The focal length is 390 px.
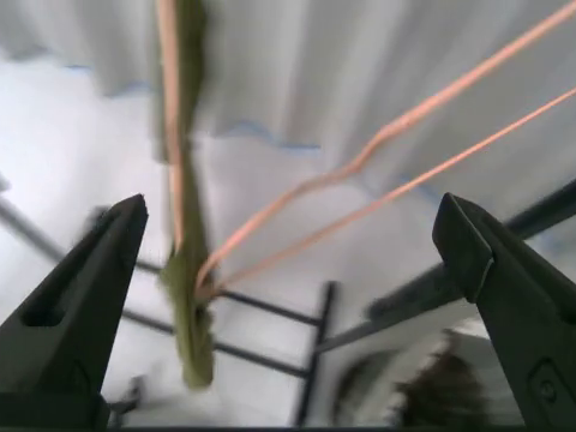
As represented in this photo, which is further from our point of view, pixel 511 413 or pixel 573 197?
pixel 511 413

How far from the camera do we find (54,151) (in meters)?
1.230

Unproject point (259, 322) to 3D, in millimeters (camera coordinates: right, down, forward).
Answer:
(-82, 297, 1088)

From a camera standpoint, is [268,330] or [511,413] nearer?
[511,413]

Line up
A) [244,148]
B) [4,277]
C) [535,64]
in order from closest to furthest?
[535,64] → [4,277] → [244,148]

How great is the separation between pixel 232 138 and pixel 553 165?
36.87 inches

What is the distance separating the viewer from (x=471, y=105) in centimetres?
93.5

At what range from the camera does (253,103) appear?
49.34 inches

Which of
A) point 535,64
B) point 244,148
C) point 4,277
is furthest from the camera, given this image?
point 244,148

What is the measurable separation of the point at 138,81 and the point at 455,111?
3.390 ft

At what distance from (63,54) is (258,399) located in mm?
1353

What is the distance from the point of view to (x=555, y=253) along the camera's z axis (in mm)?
1298

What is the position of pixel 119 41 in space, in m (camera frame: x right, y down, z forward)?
(-0.530, -0.548, 1.179)

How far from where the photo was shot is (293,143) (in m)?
1.325

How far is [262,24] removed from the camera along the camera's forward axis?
99.0 cm

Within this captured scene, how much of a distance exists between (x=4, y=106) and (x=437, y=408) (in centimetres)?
165.8

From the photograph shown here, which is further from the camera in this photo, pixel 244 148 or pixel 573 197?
pixel 244 148

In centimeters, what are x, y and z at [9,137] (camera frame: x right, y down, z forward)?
(-93.3, -26.3, 122.9)

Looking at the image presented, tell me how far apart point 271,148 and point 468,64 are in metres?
0.667

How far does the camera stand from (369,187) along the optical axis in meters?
1.323

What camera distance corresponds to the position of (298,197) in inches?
50.05

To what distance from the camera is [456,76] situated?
0.895 m

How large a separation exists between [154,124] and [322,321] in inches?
33.75
